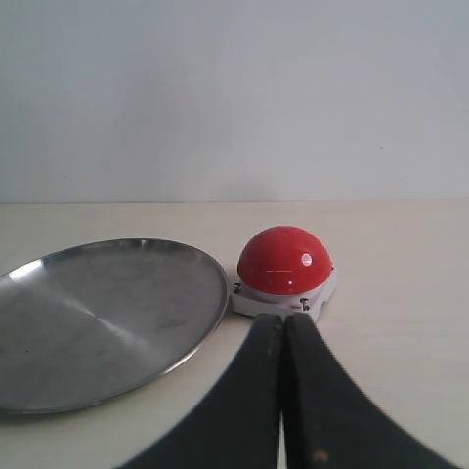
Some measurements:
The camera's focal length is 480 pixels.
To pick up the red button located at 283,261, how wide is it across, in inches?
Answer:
3.5 inches
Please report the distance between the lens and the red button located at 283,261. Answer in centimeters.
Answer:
45.0 centimeters
